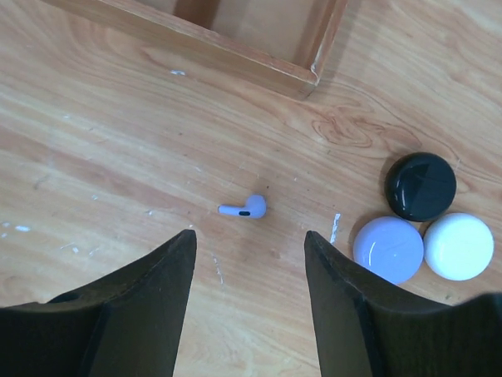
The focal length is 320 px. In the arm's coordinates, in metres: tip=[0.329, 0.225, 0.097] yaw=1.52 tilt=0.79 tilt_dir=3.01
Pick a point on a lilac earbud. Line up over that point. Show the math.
Lilac earbud: at (253, 210)
Spot straight below the gripper: (245, 217)
Offset right in the picture ≈ 0.006 m
Offset up in the picture ≈ 0.005 m
Picture right, in the arm's axes = (cos(yaw), sin(yaw)) = (cos(1.52), sin(1.52)) = (0.051, 0.999)
Picture up, in the arm's axes = (-sin(yaw), cos(yaw)) = (-0.999, 0.051)
Move = offset right × picture right + offset up × picture up = 0.006 × (0.051, 0.999) + 0.005 × (-0.999, 0.051) = (-0.005, 0.006) m
Target = tip + move = (0.329, 0.225) + (-0.005, 0.006) = (0.324, 0.231) m
Length of the move = √((-0.005)² + 0.006²) = 0.008 m
Already lined up (within 0.02 m)? 0.008 < 0.02, so yes
